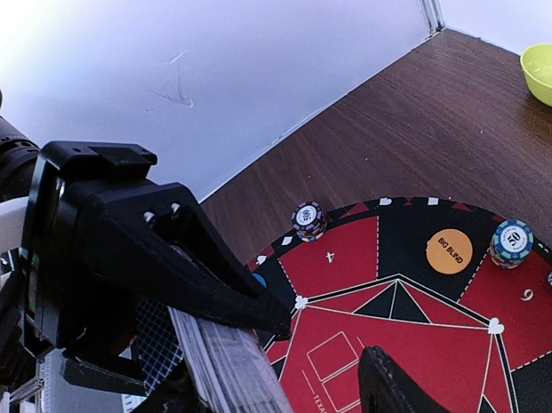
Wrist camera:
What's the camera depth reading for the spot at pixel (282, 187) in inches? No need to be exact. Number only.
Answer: 18
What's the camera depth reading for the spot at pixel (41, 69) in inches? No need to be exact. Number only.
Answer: 14
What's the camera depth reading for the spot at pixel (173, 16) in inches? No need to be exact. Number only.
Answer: 15
